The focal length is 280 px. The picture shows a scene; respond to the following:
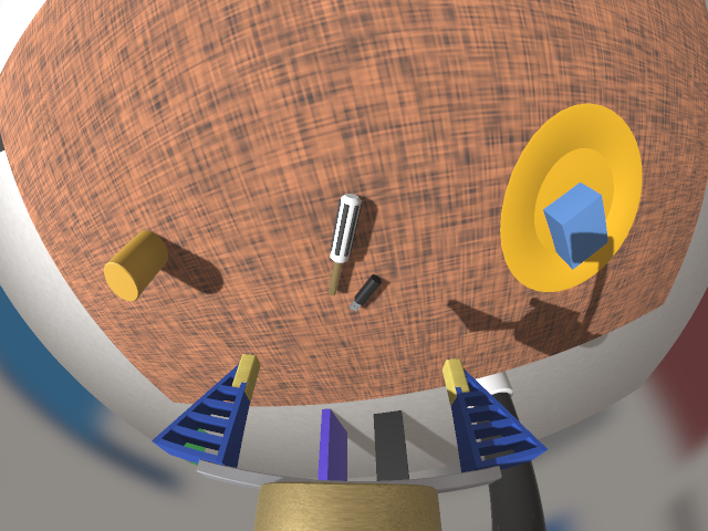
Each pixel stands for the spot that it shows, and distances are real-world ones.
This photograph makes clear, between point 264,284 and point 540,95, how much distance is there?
0.329 meters

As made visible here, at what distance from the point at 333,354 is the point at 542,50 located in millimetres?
411

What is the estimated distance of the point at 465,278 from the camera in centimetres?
28.2

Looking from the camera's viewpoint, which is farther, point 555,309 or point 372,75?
point 555,309

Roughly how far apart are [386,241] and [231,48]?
219 mm

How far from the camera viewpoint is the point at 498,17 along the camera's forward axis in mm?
136

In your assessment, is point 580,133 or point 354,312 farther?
point 354,312

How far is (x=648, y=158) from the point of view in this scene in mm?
184

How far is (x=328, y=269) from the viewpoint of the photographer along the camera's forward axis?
0.274m

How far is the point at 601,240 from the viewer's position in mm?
209

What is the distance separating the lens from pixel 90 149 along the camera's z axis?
18.3cm

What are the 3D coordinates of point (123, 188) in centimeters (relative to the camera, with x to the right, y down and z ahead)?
(-24.4, -8.1, 21.4)

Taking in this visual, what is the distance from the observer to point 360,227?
9.77 inches

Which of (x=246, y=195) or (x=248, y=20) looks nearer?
(x=248, y=20)

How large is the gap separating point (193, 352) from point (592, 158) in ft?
1.873

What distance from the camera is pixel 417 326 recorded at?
32.3 cm

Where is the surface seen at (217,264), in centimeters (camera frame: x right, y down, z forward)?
(-14.5, -0.1, 27.0)
